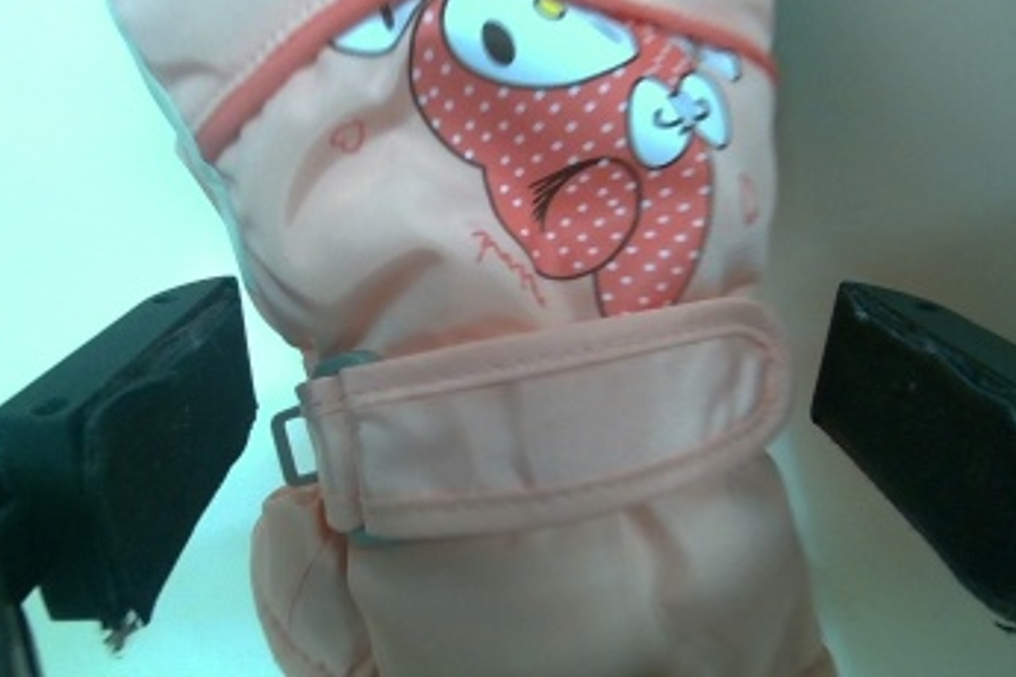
Q: Grasp planning: width of the strap seen at (516, 434)?
A: 2.0 cm
Q: What's the real length of the strap seen at (516, 434), longest dimension?
(1) 5.5 cm (2) 8.6 cm
A: (1)
Q: Report the depth value at the glove seen at (475, 145).
(1) 15.4 cm (2) 56.1 cm (3) 29.4 cm (4) 8.1 cm
A: (4)
Q: How far off is the strap seen at (516, 434) from the glove seen at (475, 145)?
(1) 3.7 cm (2) 6.9 cm
A: (1)
